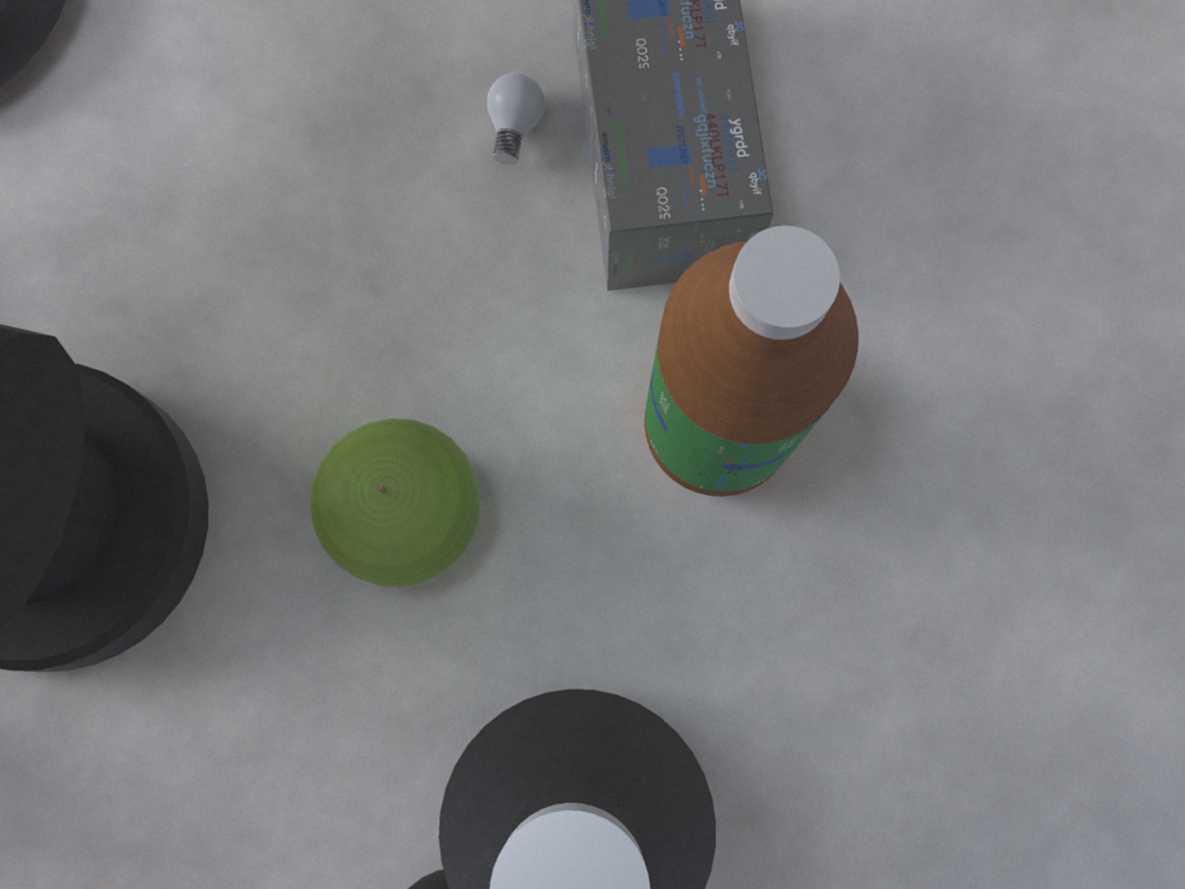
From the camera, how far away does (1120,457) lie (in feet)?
1.850

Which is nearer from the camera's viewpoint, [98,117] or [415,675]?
[415,675]

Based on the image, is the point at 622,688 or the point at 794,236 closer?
the point at 794,236

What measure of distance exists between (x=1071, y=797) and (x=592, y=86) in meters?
0.350

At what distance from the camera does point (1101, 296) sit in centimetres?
57.8

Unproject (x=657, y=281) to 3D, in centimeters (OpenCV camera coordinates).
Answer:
(2.8, -7.2, 57.2)

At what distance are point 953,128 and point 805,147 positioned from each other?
6.8 centimetres

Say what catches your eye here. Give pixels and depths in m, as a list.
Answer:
- bulb [513,113]: 0.570 m

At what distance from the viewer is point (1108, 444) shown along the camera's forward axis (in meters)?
0.565

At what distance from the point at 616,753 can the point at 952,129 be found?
0.379 m

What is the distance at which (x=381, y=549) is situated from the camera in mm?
500

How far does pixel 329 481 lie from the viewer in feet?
1.658

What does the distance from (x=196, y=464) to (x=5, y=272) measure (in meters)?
0.130

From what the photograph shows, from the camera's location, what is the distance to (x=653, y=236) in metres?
0.515

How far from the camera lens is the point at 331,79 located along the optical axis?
597 mm

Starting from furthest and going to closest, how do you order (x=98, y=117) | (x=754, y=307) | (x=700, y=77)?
1. (x=98, y=117)
2. (x=700, y=77)
3. (x=754, y=307)

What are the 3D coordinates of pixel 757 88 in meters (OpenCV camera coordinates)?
(0.076, -0.163, 0.596)

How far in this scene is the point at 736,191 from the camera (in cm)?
50.8
